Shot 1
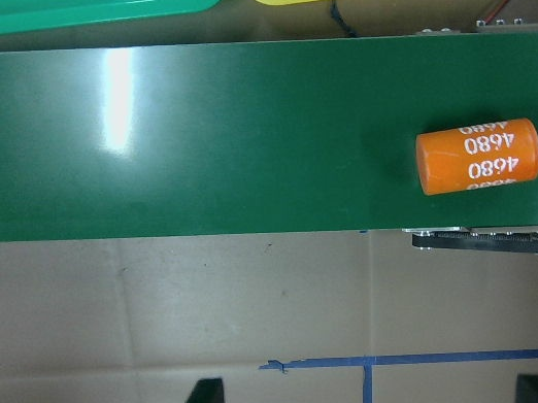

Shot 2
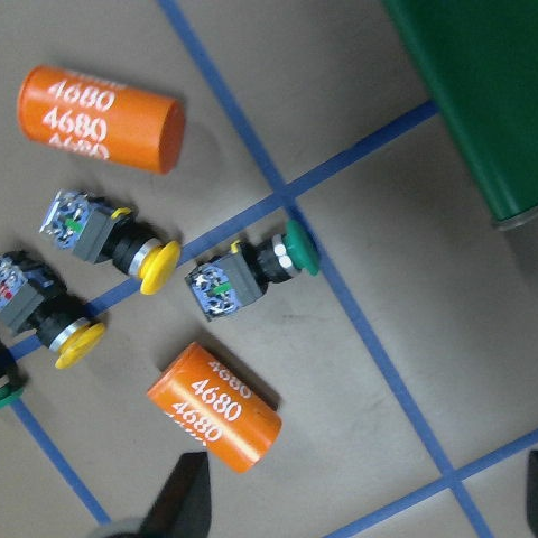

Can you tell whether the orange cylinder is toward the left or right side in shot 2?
Left.
